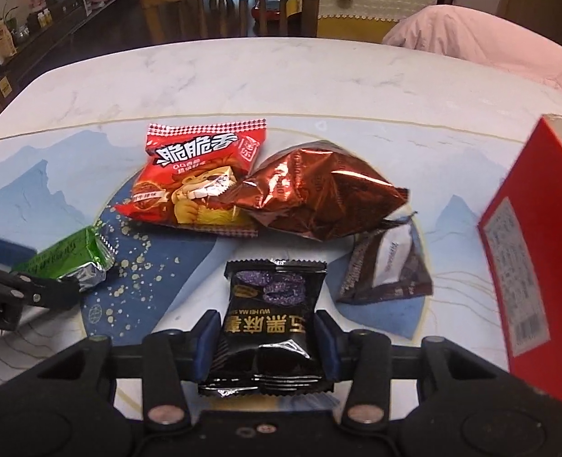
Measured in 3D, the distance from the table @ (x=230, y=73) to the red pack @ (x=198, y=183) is 21.0 centimetres.
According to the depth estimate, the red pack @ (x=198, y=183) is 21.4 centimetres from the camera.
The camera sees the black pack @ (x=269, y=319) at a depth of 12.9 centimetres.
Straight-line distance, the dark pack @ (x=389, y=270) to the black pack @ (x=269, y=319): 8.6 centimetres.
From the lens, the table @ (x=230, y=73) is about 36.0 centimetres away.
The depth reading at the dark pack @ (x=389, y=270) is 18.4 centimetres.
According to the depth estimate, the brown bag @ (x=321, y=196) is 18.5 centimetres from the camera.
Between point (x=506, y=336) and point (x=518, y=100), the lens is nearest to point (x=506, y=336).
